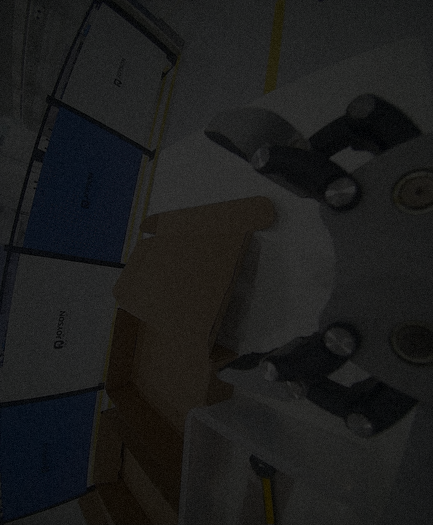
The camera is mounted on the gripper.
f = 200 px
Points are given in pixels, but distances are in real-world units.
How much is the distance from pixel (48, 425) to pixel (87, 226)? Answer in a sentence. A straight line from pixel (48, 425) to pixel (87, 226) would be 2242 millimeters long.
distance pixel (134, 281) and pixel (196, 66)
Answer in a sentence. The straight-line distance between pixel (134, 281) and pixel (196, 66) is 2744 millimeters.
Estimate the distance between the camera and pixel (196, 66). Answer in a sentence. Pixel (196, 66) is at a depth of 2061 millimeters.
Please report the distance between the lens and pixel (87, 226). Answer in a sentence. The distance between the lens and pixel (87, 226) is 2103 millimeters.
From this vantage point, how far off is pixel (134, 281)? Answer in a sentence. The distance from the camera to pixel (134, 281) is 487 millimeters.
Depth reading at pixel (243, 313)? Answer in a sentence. In camera coordinates, pixel (243, 313) has a depth of 320 millimeters.
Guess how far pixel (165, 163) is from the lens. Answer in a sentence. Seen from the camera, pixel (165, 163) lies at a depth of 561 millimeters.
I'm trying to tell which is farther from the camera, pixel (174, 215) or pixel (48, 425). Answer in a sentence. Out of pixel (174, 215) and pixel (48, 425), the one further from the camera is pixel (48, 425).
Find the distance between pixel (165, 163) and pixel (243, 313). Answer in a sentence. Pixel (243, 313) lies at a distance from pixel (165, 163) of about 478 millimeters.
